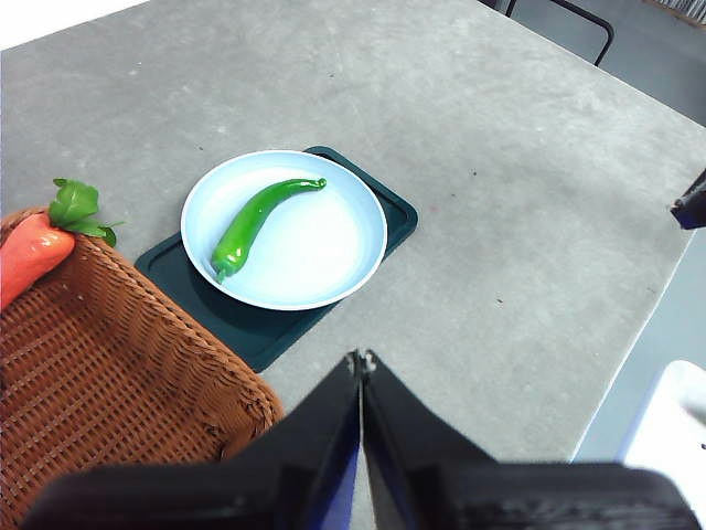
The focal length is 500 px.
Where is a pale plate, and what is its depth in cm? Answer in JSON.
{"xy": [320, 245], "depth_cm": 51.5}
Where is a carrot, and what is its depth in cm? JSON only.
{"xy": [40, 242], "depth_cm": 38.5}
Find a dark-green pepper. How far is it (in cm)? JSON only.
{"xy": [228, 256], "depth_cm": 45.6}
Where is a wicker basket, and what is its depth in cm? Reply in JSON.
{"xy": [114, 378], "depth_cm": 39.5}
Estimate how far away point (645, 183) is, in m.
0.663
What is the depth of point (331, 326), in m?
0.467
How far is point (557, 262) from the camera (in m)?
0.558
